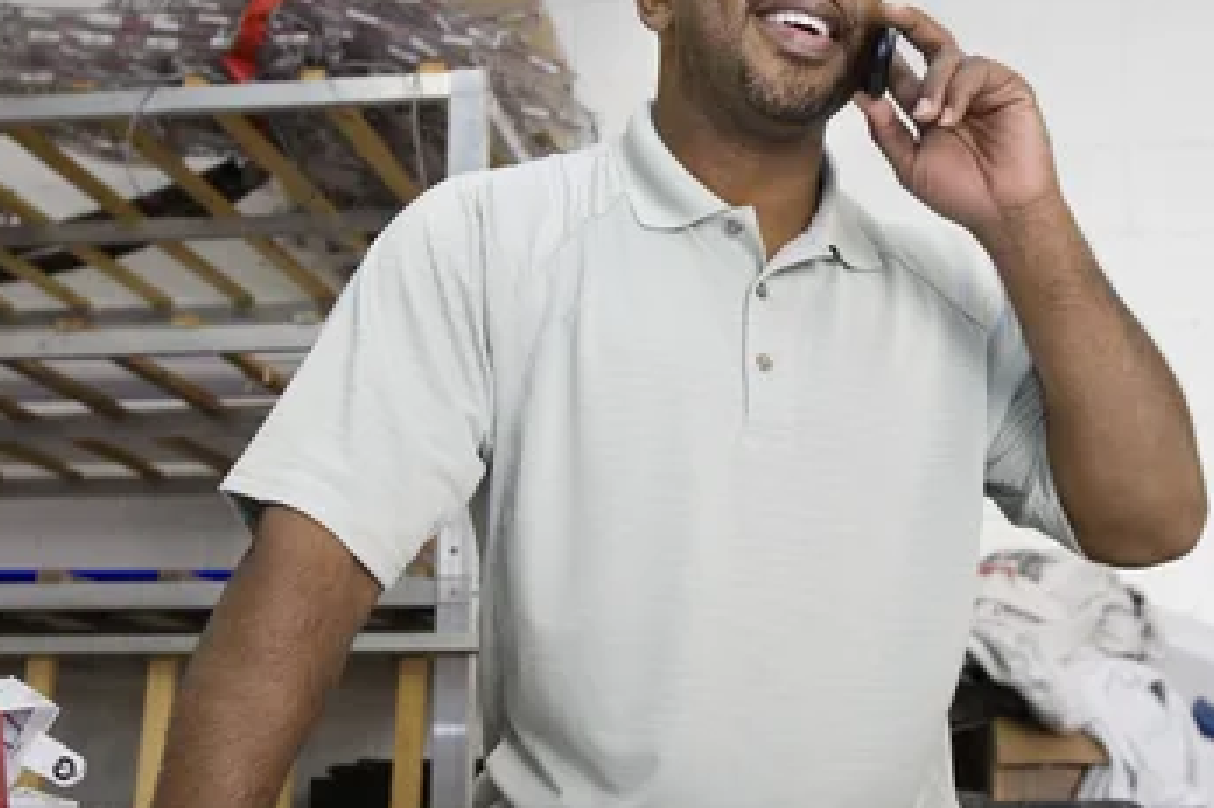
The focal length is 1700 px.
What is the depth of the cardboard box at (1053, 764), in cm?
286.9
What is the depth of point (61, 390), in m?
3.325
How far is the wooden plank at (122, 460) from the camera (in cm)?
382.6
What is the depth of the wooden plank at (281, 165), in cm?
299.2
